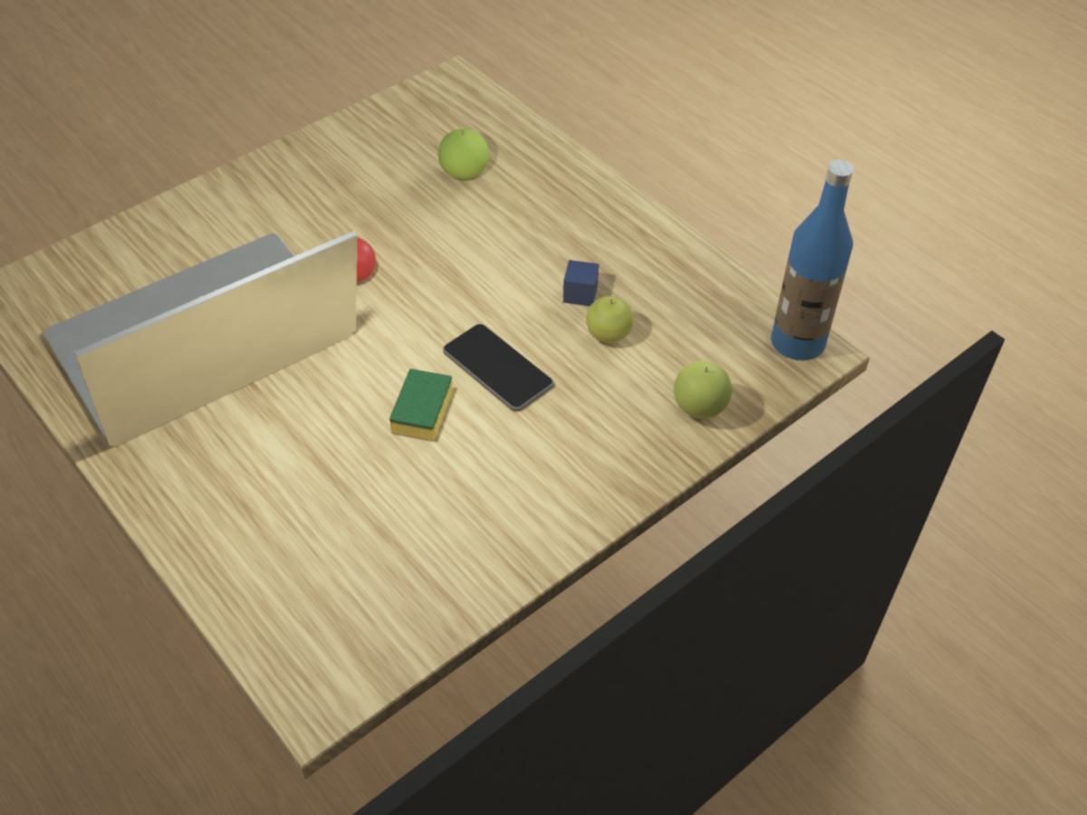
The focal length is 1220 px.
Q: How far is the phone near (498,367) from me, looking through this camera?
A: Approximately 1.64 m.
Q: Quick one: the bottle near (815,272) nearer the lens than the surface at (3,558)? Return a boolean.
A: True
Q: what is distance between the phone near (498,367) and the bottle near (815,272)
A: Approximately 0.43 m.
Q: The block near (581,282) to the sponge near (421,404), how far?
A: Approximately 0.30 m.
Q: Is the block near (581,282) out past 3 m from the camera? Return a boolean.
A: False
